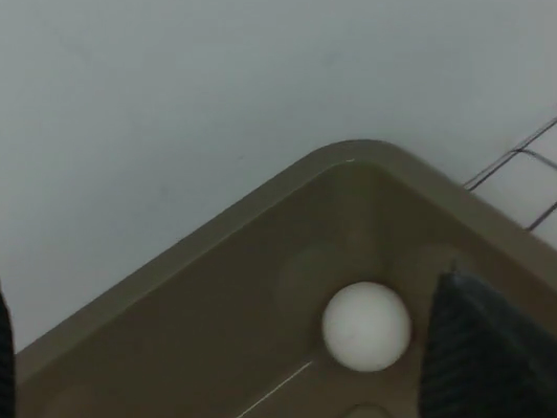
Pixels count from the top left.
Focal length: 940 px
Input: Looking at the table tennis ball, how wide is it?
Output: approx. 42 millimeters
